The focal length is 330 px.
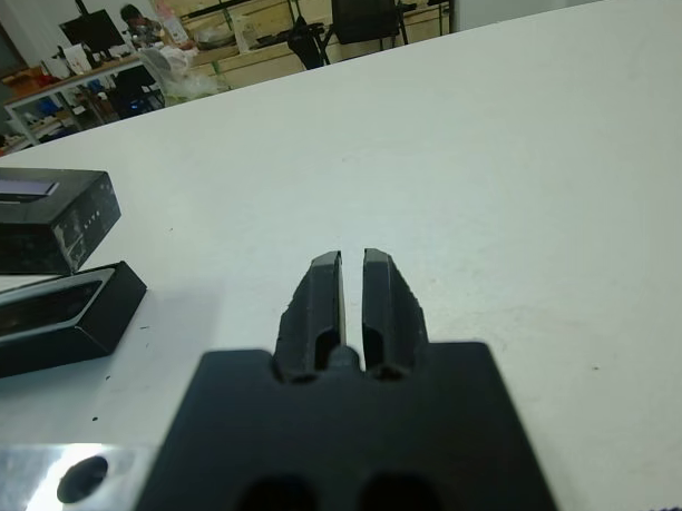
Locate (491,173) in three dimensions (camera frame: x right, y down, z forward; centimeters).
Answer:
(9.6, -5.2, 21.0)

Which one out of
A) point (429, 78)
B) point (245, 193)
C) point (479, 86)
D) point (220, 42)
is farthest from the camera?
point (220, 42)

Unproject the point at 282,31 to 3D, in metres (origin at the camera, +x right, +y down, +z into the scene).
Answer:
(-0.483, -1.857, 2.853)

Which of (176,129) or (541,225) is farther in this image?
(176,129)

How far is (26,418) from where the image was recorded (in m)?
0.146

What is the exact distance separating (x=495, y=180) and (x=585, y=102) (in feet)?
0.437

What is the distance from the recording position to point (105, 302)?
0.547 feet

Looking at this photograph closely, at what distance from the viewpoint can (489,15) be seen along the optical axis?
2.390 m

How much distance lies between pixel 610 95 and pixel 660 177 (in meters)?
0.130

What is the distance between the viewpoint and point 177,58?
2709 millimetres

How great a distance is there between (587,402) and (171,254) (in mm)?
234

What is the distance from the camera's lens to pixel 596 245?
144 millimetres

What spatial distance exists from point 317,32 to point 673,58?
8.133ft

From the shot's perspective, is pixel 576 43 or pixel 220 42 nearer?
pixel 576 43

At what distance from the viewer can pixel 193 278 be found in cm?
19.9

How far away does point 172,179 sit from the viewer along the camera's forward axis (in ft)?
1.108

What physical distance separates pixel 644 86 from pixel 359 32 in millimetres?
2540

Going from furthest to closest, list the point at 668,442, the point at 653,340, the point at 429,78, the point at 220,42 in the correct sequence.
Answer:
1. the point at 220,42
2. the point at 429,78
3. the point at 653,340
4. the point at 668,442

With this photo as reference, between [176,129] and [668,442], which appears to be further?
[176,129]

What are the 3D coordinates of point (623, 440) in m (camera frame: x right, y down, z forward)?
(0.080, 0.052, 0.087)

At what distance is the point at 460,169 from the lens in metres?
0.223

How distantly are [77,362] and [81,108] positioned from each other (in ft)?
17.594

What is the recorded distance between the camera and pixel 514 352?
0.115m
